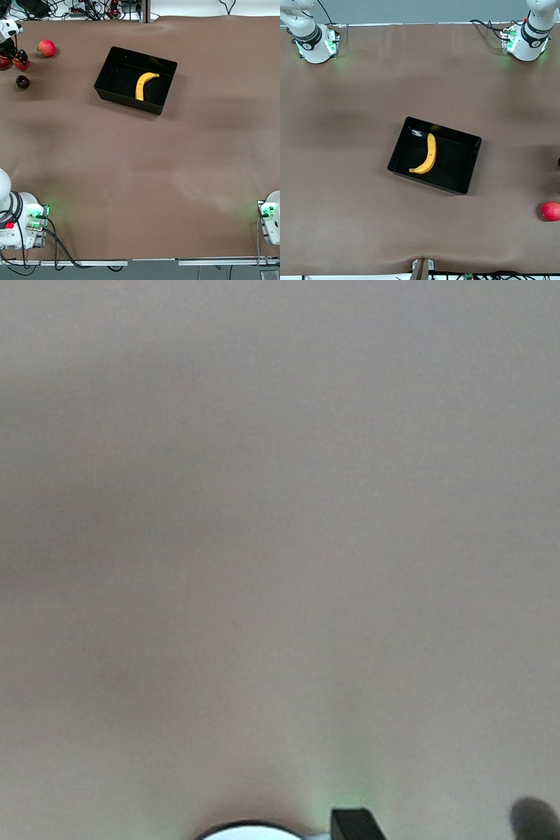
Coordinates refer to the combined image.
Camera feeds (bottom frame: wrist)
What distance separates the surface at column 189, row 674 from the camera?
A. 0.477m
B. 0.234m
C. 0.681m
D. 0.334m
C
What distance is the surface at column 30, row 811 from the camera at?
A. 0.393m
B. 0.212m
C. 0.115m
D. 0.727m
D
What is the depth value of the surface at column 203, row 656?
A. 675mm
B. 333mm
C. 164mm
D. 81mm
A
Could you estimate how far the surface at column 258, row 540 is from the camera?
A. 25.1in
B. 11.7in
A
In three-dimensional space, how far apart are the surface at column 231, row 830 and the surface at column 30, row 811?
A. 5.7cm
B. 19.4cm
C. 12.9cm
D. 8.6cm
B
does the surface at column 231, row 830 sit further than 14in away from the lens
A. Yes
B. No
A
